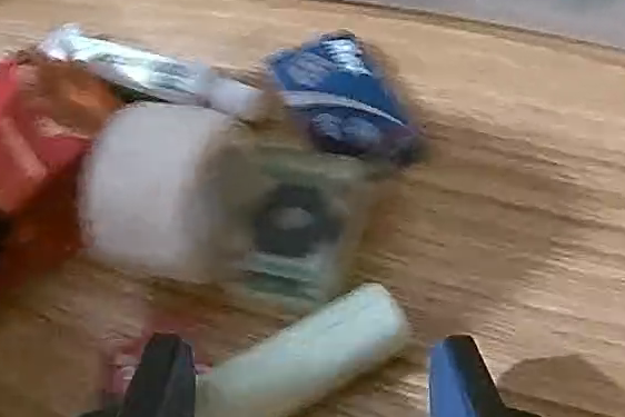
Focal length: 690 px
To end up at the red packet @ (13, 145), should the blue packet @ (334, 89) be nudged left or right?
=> left
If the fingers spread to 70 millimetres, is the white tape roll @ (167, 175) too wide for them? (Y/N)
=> N
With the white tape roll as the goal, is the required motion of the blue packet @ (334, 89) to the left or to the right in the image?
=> left
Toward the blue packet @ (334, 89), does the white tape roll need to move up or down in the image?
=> up
